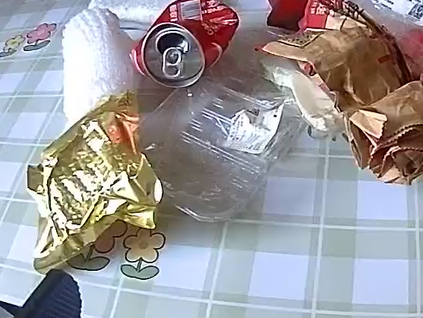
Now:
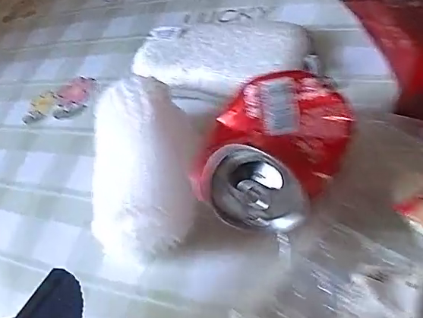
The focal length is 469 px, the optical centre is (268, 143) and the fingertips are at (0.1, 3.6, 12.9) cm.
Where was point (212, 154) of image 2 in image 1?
[147, 32]
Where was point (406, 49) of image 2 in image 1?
out of view
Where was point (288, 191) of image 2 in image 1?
[193, 53]
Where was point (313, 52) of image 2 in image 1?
out of view
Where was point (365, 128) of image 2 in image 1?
[249, 35]
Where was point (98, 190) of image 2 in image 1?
[66, 75]
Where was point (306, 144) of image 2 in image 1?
[207, 25]
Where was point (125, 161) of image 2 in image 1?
[87, 54]
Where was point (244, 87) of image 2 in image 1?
[168, 6]
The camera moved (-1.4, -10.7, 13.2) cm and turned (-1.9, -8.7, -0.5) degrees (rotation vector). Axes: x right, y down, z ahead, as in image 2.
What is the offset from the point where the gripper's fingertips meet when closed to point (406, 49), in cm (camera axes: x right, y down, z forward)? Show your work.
Same point in image 1: out of view, so can't triangulate
Estimated depth ~ 30.5 cm
Right of the camera ~ 9.4 cm
Down from the camera ~ -6.4 cm
From the fingertips = (right, down, depth) - fingertips = (9.4, -6.4, 30.5) - (0.1, 3.6, 12.9) = (9.3, -10.0, 17.6) cm
Would closing now pinch that exact spot? no
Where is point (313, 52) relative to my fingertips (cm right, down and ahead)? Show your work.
Same point in image 1: out of view, so can't triangulate
Estimated depth ~ 36.4 cm
Right of the camera = (x - centre x) * depth / focal length = (313 - 268) * 36.4 / 469 = 3.5 cm
Down from the camera = (y - centre y) * depth / focal length = (52 - 143) * 36.4 / 469 = -7.1 cm
From the fingertips = (right, down, depth) - fingertips = (3.5, -7.1, 36.4) - (0.1, 3.6, 12.9) = (3.4, -10.7, 23.5) cm
Would closing now pinch that exact spot? no
